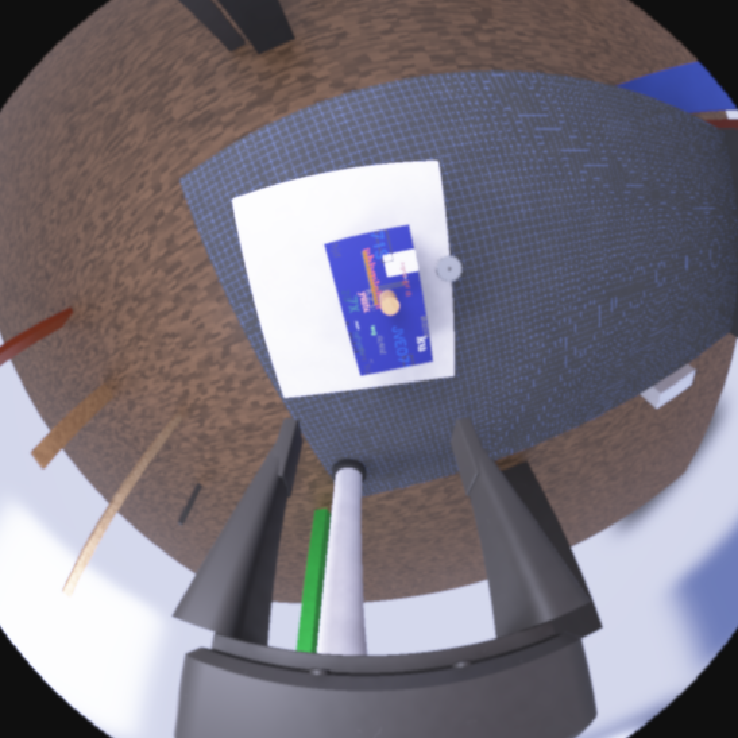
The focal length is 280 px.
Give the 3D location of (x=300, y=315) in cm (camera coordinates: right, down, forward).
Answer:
(-13.0, -10.2, 51.0)

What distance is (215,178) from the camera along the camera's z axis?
0.381 metres

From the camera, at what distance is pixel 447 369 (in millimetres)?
563

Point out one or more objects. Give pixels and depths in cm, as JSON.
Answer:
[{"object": "box", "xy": [363, 289], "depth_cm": 39.3}, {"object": "cylinder", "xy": [389, 302], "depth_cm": 35.5}, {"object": "gear", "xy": [444, 269], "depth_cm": 46.2}]

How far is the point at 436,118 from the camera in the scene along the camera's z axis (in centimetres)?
33.8

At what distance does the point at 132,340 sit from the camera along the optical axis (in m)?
1.345

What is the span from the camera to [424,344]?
0.433 m

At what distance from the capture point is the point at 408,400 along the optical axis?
1.973 feet

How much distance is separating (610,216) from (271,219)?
0.714 m

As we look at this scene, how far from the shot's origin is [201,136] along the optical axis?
0.851 m

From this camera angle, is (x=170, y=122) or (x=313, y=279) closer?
(x=313, y=279)

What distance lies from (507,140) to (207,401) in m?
1.854

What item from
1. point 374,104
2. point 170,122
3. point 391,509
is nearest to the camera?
point 374,104

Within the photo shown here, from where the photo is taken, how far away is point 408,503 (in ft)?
6.532

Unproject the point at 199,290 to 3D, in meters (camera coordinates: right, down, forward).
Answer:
(-0.882, -0.405, 1.229)

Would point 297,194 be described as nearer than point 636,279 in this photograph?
Yes

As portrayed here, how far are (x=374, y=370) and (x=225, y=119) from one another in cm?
141.9

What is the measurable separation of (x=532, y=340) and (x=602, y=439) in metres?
2.159
